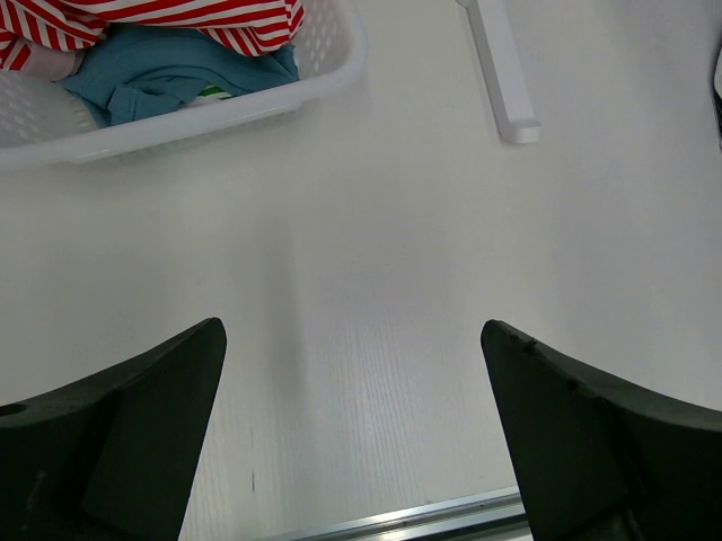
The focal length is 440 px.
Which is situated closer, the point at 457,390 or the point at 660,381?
the point at 457,390

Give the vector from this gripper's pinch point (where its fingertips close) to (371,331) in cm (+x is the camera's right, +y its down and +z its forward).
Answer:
(0.9, 2.9, 22.0)

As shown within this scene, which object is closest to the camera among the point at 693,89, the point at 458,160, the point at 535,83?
the point at 458,160

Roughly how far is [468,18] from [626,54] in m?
0.186

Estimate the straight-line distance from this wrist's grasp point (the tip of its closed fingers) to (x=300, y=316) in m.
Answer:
0.217

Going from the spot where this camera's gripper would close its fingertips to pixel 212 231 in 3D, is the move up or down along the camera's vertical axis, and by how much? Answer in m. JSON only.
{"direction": "up", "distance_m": 0.054}

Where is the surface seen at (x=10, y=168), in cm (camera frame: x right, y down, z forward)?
(-19.7, -5.9, 24.3)

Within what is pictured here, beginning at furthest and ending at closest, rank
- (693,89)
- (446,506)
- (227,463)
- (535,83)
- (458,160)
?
(693,89), (535,83), (458,160), (446,506), (227,463)

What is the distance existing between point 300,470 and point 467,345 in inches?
6.77

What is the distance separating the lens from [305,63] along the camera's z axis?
14.06 inches

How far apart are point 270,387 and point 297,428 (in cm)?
3.9

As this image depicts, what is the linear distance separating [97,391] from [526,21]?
1.713 feet

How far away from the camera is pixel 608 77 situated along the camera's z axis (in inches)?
18.36

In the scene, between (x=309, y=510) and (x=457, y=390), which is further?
(x=457, y=390)

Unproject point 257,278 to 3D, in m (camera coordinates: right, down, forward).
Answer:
(-0.085, 0.004, 0.358)

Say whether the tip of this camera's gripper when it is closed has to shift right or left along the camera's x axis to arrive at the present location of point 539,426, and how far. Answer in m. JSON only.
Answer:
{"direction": "right", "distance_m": 0.044}

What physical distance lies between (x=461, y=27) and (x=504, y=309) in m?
0.286

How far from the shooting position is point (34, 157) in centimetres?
24.4

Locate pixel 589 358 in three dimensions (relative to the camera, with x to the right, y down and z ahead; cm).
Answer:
(21.0, 7.8, 40.4)

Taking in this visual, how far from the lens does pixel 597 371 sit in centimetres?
9.5

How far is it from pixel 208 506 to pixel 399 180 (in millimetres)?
306

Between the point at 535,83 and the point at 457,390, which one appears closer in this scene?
the point at 457,390

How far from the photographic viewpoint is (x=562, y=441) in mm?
93

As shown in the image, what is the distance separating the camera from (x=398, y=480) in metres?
0.353

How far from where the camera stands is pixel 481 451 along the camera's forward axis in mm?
370

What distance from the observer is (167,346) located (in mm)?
113

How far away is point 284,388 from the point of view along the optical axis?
0.348m
